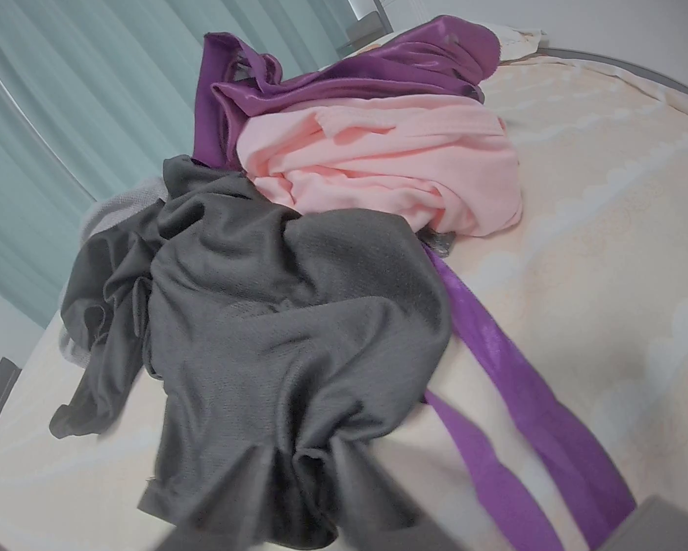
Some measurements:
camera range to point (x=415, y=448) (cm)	7.3
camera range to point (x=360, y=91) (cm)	13.8
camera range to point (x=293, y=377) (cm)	9.0
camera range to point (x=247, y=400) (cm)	9.3
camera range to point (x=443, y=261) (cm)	12.4
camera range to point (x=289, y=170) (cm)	14.5
